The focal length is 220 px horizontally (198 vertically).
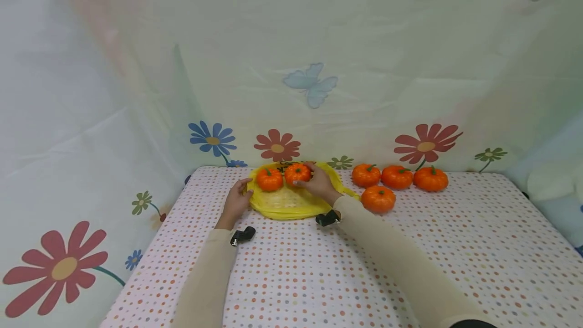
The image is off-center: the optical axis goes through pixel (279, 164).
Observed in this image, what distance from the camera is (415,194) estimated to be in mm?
633

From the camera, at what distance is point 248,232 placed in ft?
1.816

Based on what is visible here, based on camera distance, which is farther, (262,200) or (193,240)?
(262,200)

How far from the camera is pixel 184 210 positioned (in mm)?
661

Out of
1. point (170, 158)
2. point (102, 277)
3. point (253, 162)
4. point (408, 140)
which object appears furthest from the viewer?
point (253, 162)

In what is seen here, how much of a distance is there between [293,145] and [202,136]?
29.1cm

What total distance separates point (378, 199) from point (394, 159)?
0.189 m

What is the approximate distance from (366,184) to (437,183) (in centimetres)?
18.9

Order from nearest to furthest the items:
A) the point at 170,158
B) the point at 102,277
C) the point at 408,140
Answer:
the point at 102,277, the point at 408,140, the point at 170,158

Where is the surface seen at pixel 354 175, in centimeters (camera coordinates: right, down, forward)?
(23.2, 3.8, 66.9)

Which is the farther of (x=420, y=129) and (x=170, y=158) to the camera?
(x=170, y=158)

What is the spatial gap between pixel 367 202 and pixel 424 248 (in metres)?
0.166

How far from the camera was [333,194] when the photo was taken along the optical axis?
52.4cm

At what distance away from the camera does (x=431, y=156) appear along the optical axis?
0.639 metres

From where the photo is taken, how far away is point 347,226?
1.576ft

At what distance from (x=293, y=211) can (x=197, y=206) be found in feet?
0.991

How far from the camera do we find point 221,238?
50.4 cm

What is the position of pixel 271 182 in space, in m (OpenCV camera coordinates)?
(-0.025, 0.058, 0.654)

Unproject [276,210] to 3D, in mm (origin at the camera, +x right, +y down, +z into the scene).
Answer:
(-10, 144, 610)

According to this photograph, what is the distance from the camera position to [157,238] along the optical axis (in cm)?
58.6

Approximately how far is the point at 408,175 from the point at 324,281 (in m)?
0.397

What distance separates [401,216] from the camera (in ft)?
1.900
